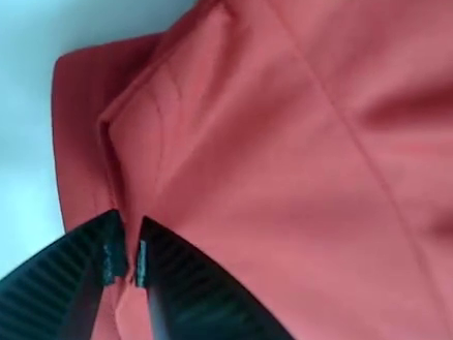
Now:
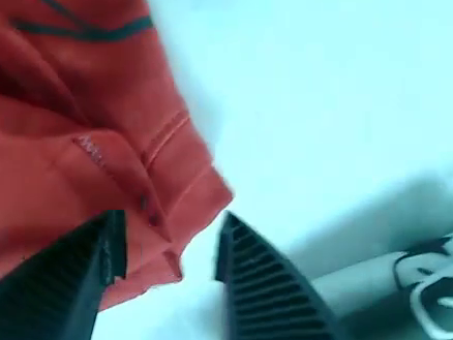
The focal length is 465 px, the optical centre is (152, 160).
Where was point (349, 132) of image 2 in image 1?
out of view
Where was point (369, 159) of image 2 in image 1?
out of view
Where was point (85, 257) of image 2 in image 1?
on the gripper
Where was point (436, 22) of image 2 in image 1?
out of view
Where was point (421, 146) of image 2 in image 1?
out of view
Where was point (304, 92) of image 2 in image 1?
out of view
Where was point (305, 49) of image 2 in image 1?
out of view
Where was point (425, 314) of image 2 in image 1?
out of view
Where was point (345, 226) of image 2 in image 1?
out of view
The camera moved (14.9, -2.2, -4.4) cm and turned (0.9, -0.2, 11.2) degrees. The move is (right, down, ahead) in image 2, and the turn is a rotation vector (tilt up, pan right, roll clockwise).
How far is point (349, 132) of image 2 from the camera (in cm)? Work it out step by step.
Match in image 1: out of view, so can't triangulate
Depth by eye ≈ 19.5 cm
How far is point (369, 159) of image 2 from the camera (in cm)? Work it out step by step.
Match in image 1: out of view, so can't triangulate
Depth by eye ≈ 20.0 cm
